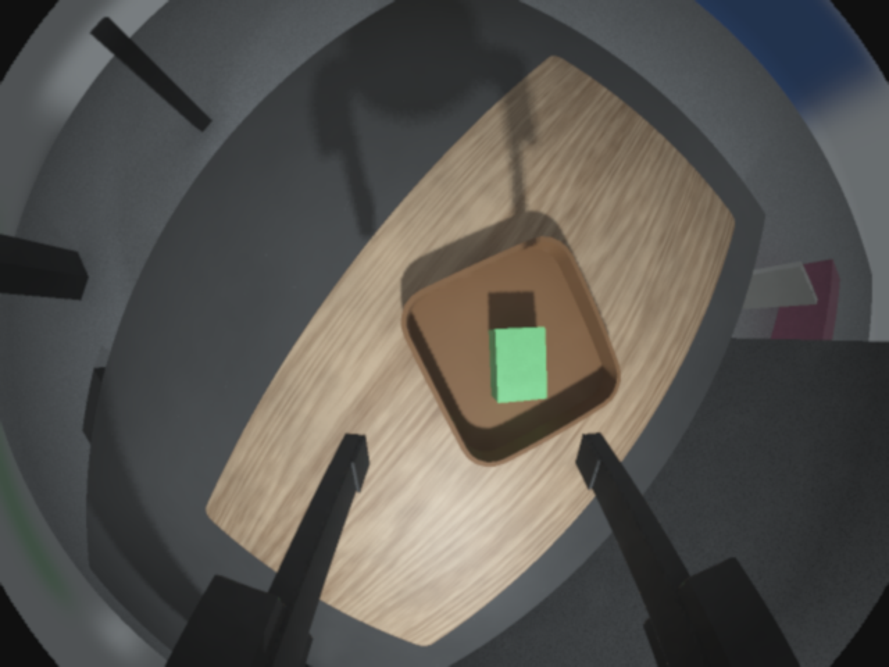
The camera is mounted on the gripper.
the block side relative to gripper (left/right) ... right
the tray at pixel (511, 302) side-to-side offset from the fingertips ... right: 35 mm
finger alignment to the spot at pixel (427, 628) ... left: 32 mm, then down: 291 mm
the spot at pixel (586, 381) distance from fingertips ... 156 mm
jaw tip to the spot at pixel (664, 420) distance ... 236 mm
